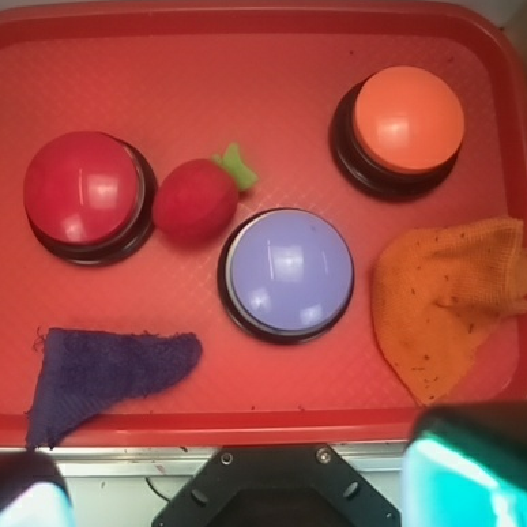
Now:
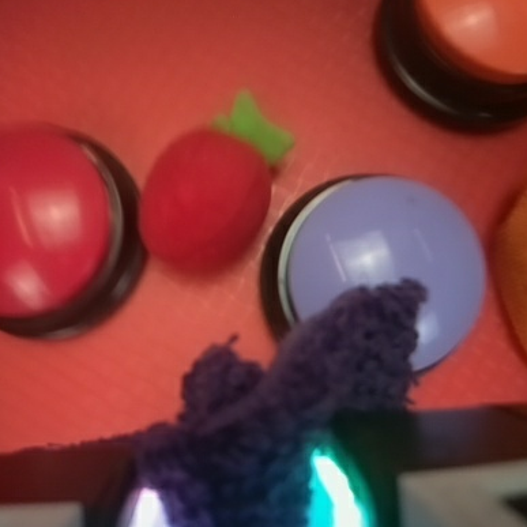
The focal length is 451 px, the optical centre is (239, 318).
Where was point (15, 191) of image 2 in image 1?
[82, 171]
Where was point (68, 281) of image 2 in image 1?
[101, 230]
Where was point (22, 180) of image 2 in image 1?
[88, 165]
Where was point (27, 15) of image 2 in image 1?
[113, 58]
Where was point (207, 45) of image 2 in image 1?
[223, 106]
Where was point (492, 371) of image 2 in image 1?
[356, 353]
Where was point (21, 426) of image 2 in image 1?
[45, 318]
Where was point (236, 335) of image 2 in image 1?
[195, 290]
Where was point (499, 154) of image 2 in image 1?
[394, 216]
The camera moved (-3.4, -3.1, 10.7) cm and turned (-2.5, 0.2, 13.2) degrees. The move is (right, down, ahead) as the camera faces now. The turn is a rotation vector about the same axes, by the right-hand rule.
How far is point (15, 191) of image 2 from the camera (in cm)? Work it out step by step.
Same point in image 1: (82, 171)
Lens distortion: too large to triangulate
Estimated depth ≈ 16.4 cm
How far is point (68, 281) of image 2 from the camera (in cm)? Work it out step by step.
Same point in image 1: (101, 230)
Lens distortion: small
Without the rotation = (101, 230) rotated by (2.5, -0.2, -13.2) degrees = (79, 244)
Shift in y = 244 - 281 = -37 px
Pixels from centre = 244 - 318 = -74 px
Depth = (focal length · move down - pixels from centre · move ahead) / shift = (451 · (-3.1) - (-74) · 10.7) / (-37) = (-1398.1 - (-791.8)) / (-37) = -606.3 / (-37) = 16.4 cm
